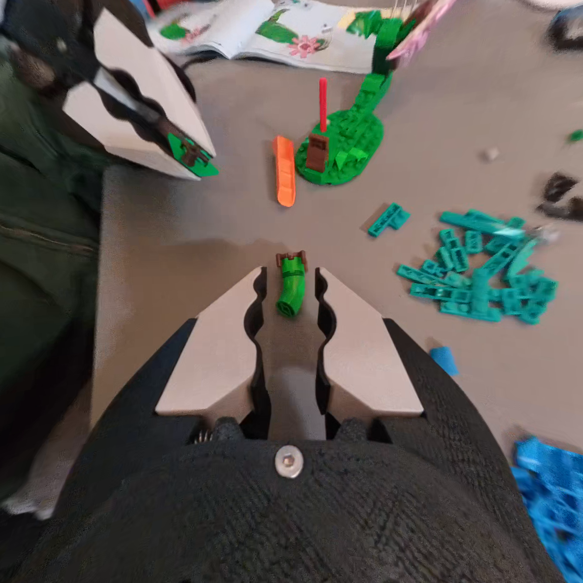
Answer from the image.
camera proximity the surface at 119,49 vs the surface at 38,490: The surface at 119,49
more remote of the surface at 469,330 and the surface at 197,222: The surface at 197,222
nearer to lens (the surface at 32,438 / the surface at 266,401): The surface at 266,401
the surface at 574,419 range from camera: 5.0 in
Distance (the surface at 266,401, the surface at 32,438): 10.2 in
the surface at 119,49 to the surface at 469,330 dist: 10.5 in
